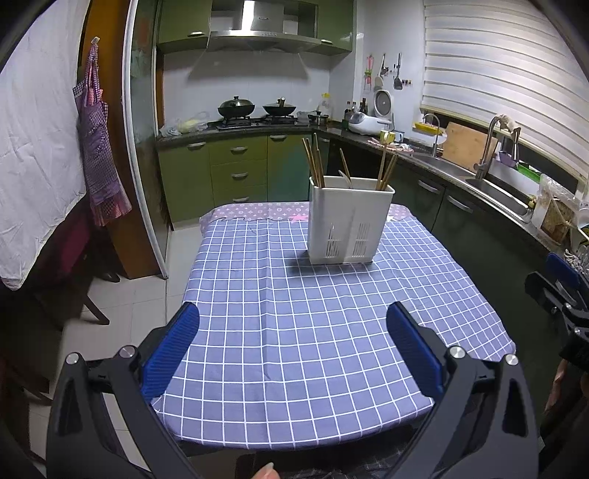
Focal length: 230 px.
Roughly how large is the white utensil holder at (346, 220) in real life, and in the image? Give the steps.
Real span ≈ 16.4 cm
Opposite edges: (348, 262), (352, 177)
Span in pixels = sqrt((352 - 348)^2 + (262 - 177)^2) = 85 px
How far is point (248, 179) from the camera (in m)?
1.827
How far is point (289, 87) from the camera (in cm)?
194.8
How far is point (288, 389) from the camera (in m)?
0.237
